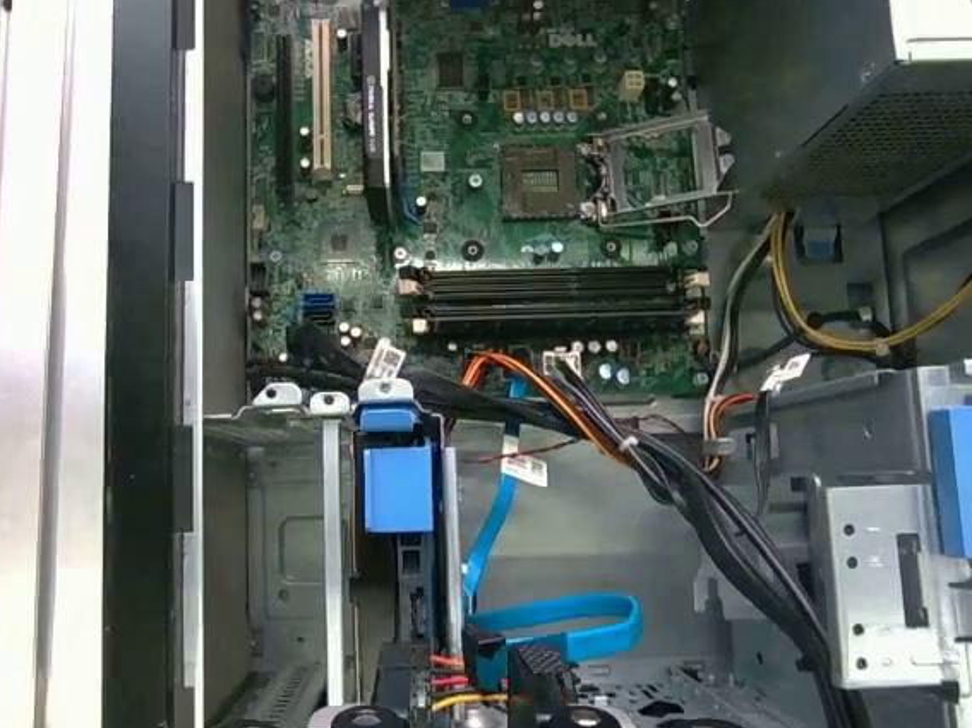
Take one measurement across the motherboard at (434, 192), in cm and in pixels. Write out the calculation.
Real size ≈ 24.9 cm
Edges: (252, 190), (718, 196)
Size in the image = sqrt((718 - 252)^2 + (196 - 190)^2) = 466 px
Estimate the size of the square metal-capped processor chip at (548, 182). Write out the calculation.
Real size ≈ 4.2 cm
Edges: (501, 182), (578, 182)
Size in the image = 578 - 501 = 77 px
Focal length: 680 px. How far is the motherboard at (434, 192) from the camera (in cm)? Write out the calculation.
Distance = focal length * real size / size in the image = 680 * 24.9 / 466 = 36.3 cm
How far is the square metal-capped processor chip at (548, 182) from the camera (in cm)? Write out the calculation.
Distance = focal length * real size / size in the image = 680 * 4.2 / 77 = 37.1 cm
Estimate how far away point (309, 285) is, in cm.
37.0
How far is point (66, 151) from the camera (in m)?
0.402
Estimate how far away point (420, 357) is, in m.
0.362
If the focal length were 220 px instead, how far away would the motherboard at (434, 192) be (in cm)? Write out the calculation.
Distance = focal length * real size / size in the image = 220 * 24.9 / 466 = 11.8 cm
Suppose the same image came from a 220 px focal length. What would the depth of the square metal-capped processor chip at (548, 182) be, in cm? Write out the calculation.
Distance = focal length * real size / size in the image = 220 * 4.2 / 77 = 12.0 cm
